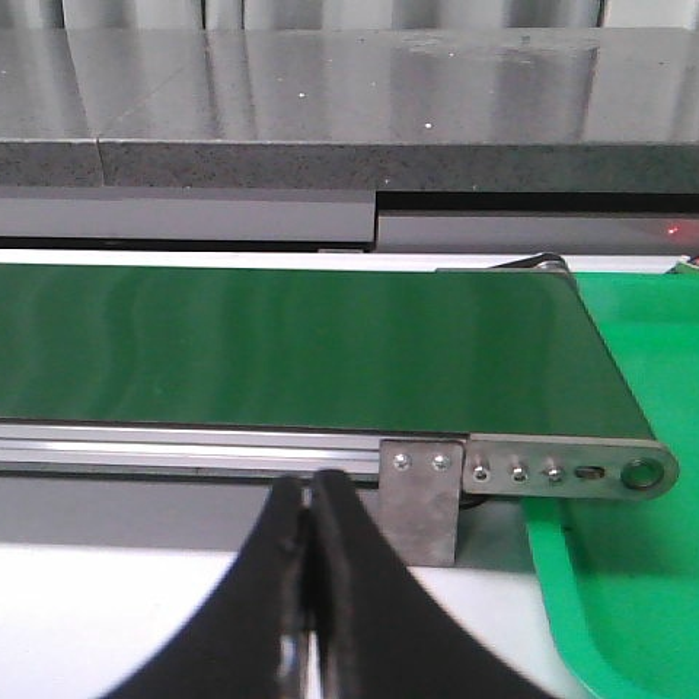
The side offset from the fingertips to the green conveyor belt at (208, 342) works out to 2.0 inches left.
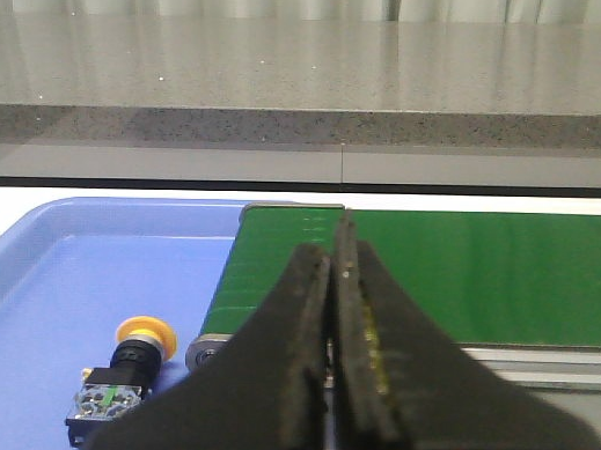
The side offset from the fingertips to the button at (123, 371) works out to 4.6 inches left.
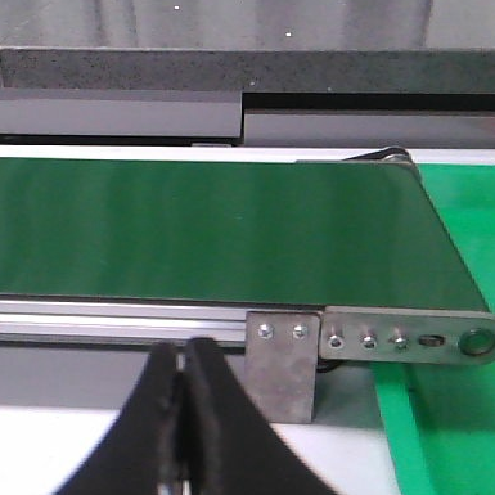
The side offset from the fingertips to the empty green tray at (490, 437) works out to 5.7 inches right.
